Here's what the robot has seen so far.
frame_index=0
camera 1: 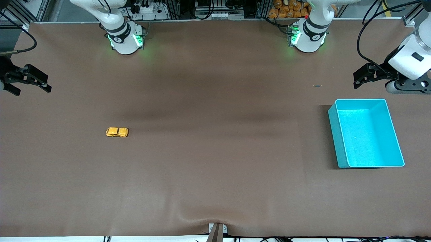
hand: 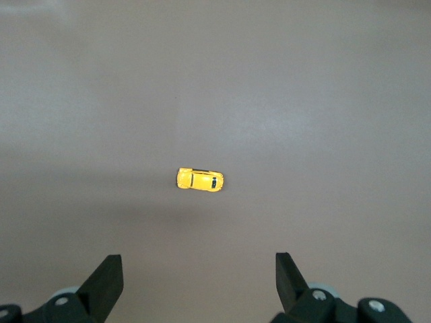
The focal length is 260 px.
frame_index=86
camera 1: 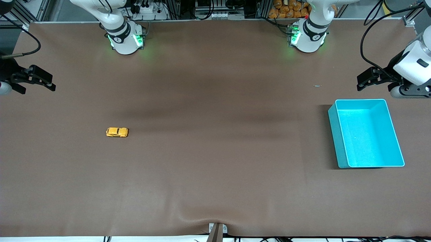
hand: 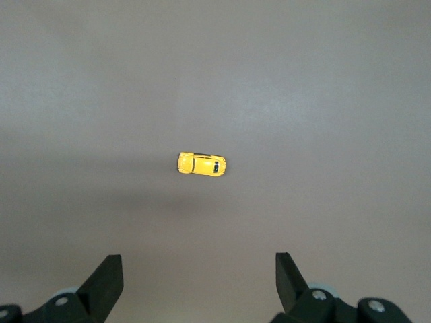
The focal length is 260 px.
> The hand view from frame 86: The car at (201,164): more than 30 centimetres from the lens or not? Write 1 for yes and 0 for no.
1
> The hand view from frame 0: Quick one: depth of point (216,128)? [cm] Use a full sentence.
From the lens, point (216,128) is about 60.4 centimetres away.
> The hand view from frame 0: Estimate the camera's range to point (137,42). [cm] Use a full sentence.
The distance between the lens and point (137,42) is 59.5 centimetres.
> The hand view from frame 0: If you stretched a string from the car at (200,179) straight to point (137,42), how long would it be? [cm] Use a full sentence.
The actual distance between the car at (200,179) and point (137,42) is close to 34.5 centimetres.
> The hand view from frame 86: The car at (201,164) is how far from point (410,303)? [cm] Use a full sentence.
The distance separating point (410,303) and the car at (201,164) is roughly 61.0 centimetres.
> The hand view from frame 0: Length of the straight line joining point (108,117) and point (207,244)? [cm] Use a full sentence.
The vector from point (108,117) to point (207,244) has a length of 38.2 centimetres.
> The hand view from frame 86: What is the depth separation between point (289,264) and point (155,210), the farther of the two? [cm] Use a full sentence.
Point (155,210) is more remote from the camera than point (289,264) by 48.5 centimetres.
